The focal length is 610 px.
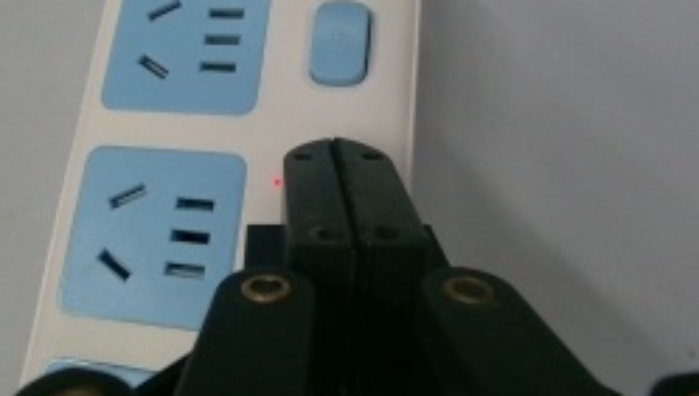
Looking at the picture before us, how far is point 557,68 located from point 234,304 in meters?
0.109

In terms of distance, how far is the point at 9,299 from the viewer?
14.5 cm

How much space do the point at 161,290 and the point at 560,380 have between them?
7.5cm

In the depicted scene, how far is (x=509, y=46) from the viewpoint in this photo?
0.492 feet

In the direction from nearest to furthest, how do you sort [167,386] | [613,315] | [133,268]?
[167,386] < [133,268] < [613,315]

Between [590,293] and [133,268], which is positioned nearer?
[133,268]

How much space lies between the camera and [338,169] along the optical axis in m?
0.091

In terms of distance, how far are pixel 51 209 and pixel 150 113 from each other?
50mm

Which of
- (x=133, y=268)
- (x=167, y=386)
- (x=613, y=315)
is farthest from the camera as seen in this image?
(x=613, y=315)

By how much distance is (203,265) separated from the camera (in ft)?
0.369

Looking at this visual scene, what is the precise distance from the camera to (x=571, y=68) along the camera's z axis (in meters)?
0.147

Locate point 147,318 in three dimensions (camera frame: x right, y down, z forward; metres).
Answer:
(-0.037, 0.022, 0.111)

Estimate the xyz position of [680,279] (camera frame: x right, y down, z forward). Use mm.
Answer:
(67, 16, 136)

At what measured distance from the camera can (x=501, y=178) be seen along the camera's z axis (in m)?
0.143

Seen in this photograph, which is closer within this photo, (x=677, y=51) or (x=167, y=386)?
(x=167, y=386)

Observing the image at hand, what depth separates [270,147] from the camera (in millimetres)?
117

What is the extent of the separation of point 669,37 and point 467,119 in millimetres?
49

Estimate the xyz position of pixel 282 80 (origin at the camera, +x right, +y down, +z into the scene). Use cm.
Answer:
(-1.4, -2.4, 12.0)

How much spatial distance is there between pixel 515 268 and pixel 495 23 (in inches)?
2.31

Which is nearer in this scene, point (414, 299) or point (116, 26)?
point (414, 299)

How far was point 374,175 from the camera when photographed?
0.088 m

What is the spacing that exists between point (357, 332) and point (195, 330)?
0.146ft

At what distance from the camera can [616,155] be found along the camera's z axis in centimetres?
14.2
